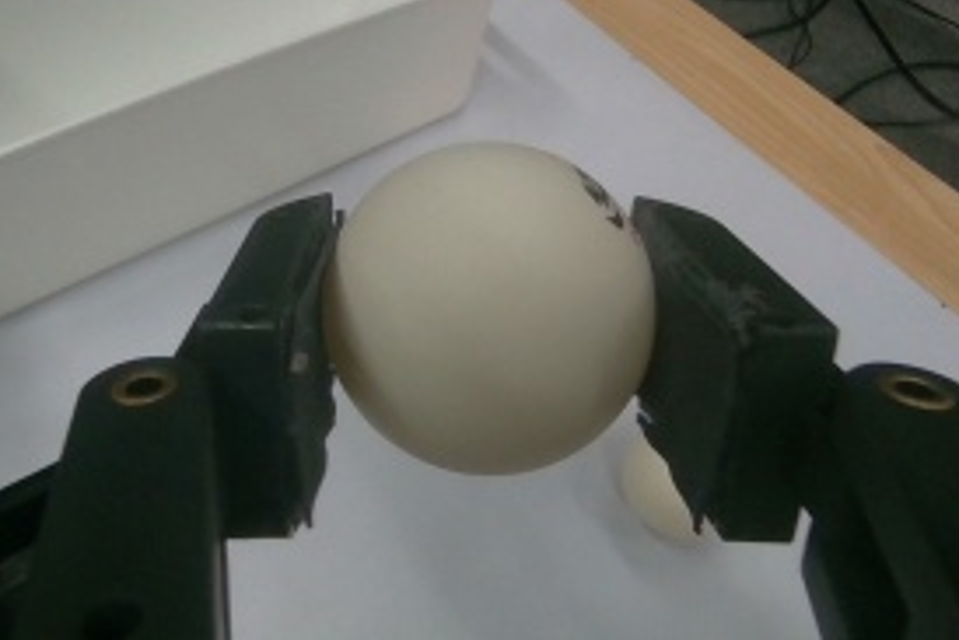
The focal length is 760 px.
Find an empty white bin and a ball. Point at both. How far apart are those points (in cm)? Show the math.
Empty white bin: at (138, 64), depth ≈ 36.9 cm
Ball: at (488, 309), depth ≈ 7.9 cm
Offset across the image ≈ 16.2 cm
Depth offset = 36.9 - 7.9 = 29.0 cm
Total distance = √(offset across the image² + depth offset²) = √(16.2² + 29.0²) = 33.2 cm
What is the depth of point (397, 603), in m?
0.26
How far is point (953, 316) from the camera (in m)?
0.34
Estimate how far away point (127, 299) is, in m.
0.33
